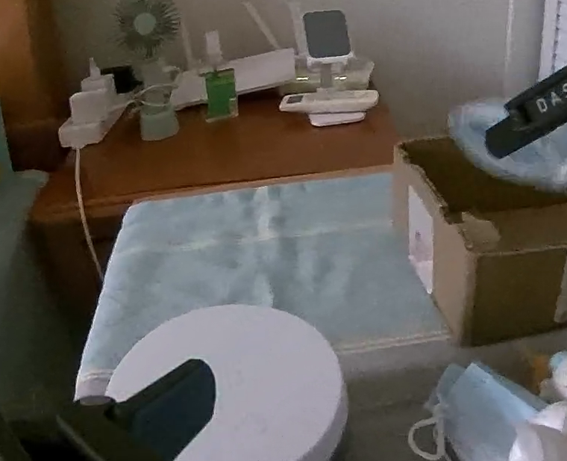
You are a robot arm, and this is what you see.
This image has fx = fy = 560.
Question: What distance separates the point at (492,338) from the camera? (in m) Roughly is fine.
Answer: Maybe 0.29 m.

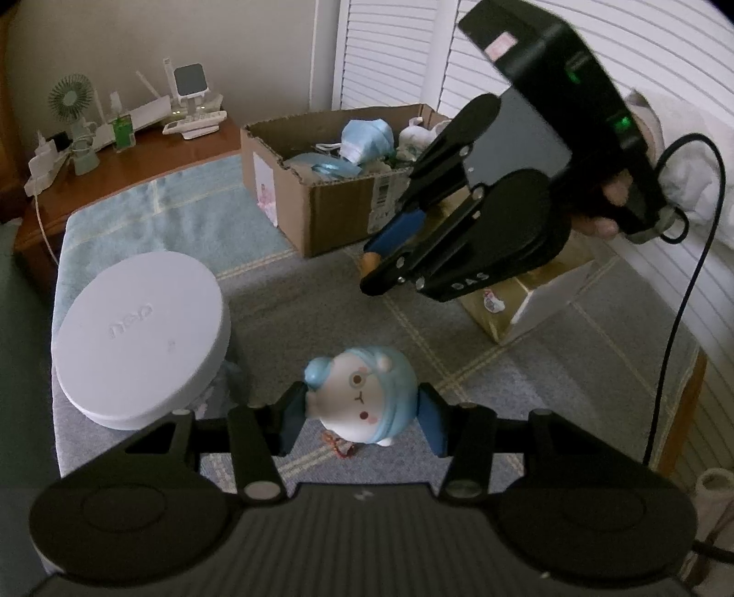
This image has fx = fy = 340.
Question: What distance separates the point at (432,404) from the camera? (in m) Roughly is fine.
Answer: Maybe 0.12 m.

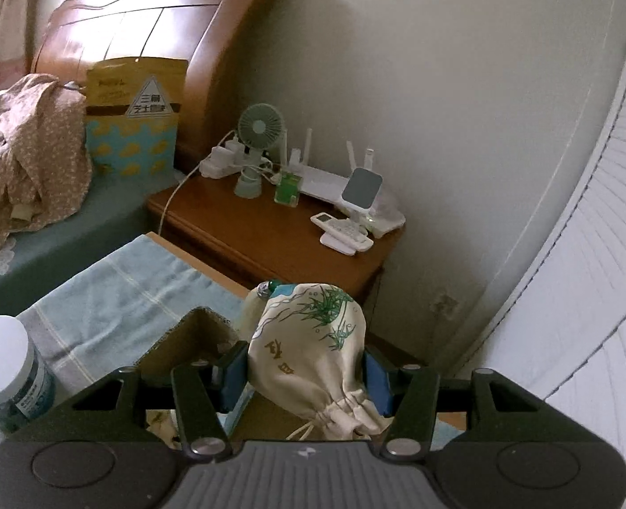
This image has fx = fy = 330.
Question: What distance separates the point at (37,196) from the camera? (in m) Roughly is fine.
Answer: Maybe 0.55 m.

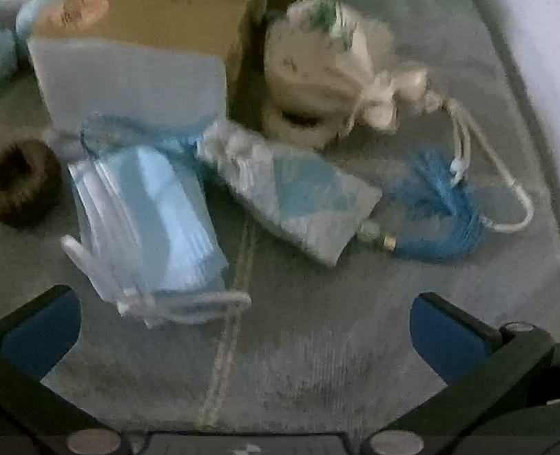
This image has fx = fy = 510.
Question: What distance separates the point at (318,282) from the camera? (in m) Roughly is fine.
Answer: Maybe 0.20 m.

